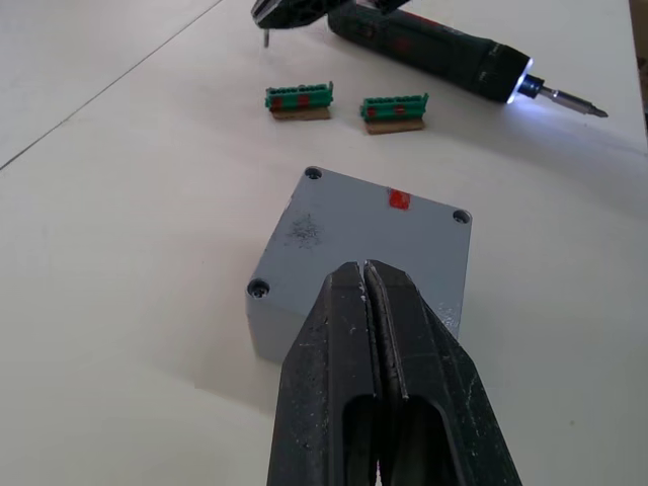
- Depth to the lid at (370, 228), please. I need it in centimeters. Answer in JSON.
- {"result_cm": 15.6}
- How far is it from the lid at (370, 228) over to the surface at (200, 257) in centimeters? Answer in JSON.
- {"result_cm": 9.2}
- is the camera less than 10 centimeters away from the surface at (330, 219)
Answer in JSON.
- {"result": false}
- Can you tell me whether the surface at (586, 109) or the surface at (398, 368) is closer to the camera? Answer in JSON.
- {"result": "surface at (398, 368)"}
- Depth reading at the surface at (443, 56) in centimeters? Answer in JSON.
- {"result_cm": 29.7}
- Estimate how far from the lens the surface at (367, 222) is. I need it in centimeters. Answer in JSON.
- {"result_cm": 15.8}
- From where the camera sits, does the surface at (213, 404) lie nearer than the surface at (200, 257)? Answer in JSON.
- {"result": true}
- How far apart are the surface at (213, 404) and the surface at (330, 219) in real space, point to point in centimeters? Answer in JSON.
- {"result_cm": 8.9}
